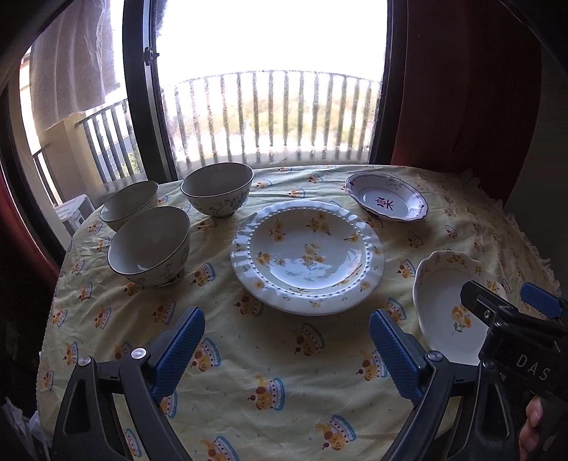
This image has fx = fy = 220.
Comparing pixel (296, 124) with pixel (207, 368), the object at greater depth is pixel (296, 124).
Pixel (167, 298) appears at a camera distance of 26 centimetres.
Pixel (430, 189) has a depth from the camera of 48 centimetres.
